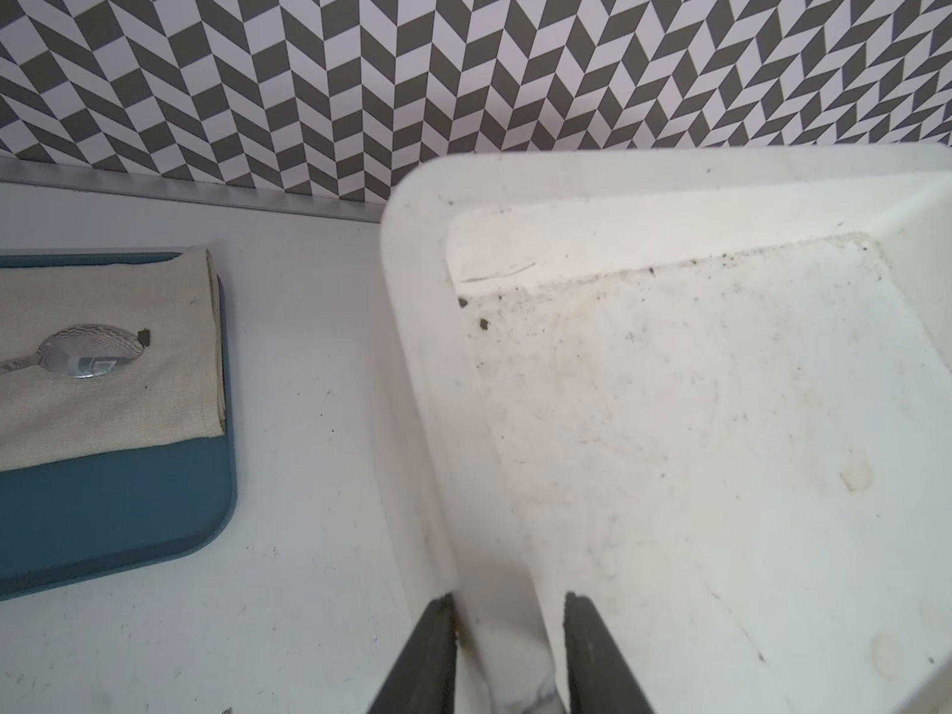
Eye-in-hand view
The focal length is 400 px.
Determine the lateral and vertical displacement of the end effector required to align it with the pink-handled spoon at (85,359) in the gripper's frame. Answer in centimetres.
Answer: left 29.1, then down 3.4
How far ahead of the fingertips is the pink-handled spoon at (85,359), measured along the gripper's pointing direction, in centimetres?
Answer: 20.2
